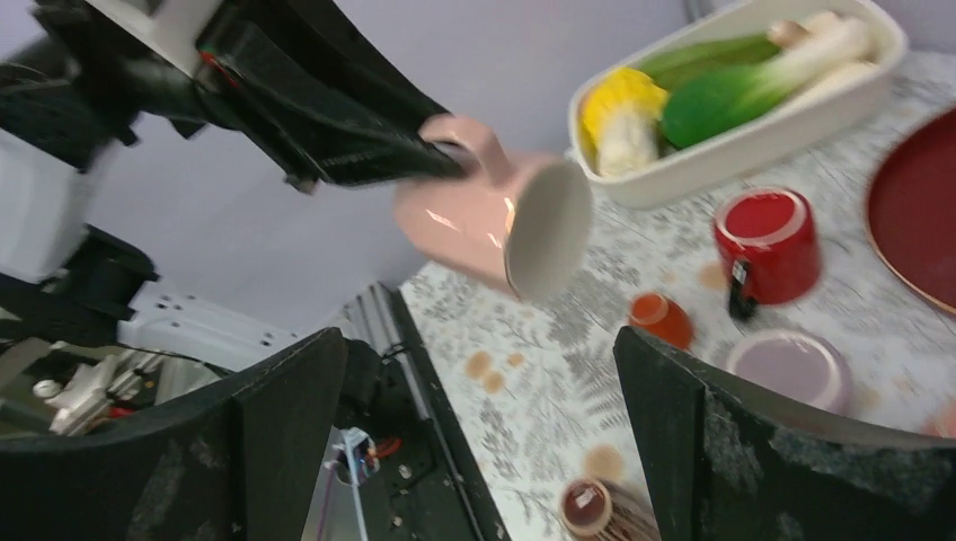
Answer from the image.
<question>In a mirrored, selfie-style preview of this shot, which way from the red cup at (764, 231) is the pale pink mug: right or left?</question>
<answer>Right.</answer>
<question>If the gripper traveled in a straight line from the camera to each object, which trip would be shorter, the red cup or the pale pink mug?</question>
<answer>The pale pink mug.</answer>
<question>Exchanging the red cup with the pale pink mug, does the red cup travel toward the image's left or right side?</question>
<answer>Left.</answer>
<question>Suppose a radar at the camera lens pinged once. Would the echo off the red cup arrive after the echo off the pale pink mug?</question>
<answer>Yes.</answer>
